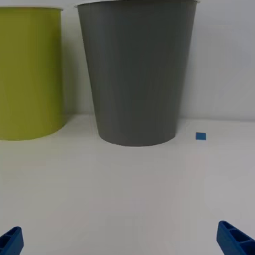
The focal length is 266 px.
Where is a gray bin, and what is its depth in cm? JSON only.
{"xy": [137, 67], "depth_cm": 40.0}
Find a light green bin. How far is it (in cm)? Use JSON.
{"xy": [18, 70], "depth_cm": 45.1}
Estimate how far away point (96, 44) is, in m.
0.41
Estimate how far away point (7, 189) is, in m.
0.35
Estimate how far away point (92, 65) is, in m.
0.43
